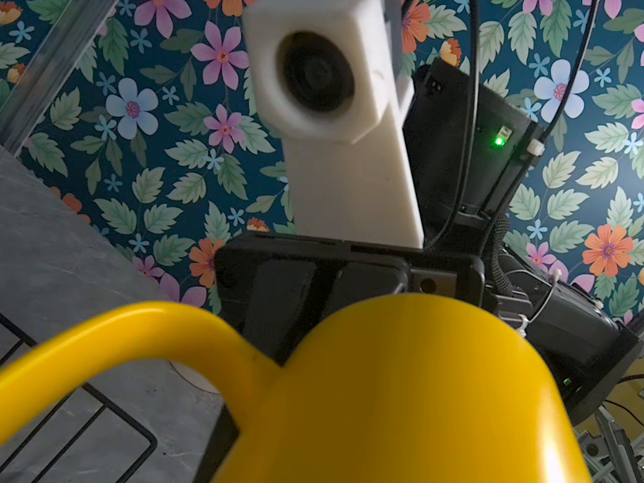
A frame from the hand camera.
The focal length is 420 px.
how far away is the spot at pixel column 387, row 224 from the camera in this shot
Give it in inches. Approximately 6.3 in.
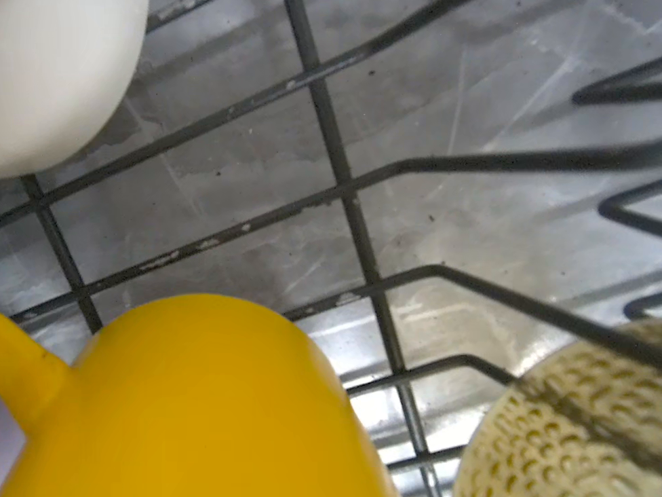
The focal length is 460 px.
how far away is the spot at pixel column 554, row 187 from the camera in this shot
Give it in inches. Approximately 5.9 in.
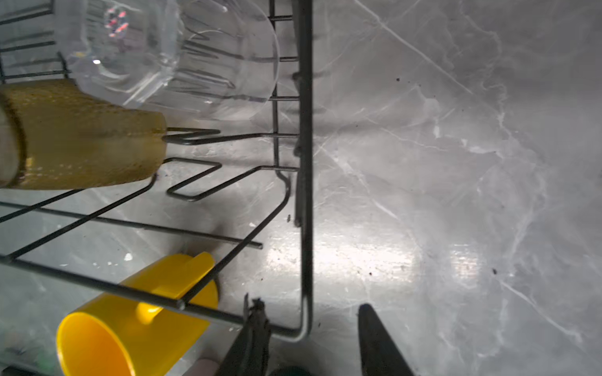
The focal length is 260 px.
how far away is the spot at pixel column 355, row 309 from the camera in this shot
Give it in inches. Approximately 9.2 in.
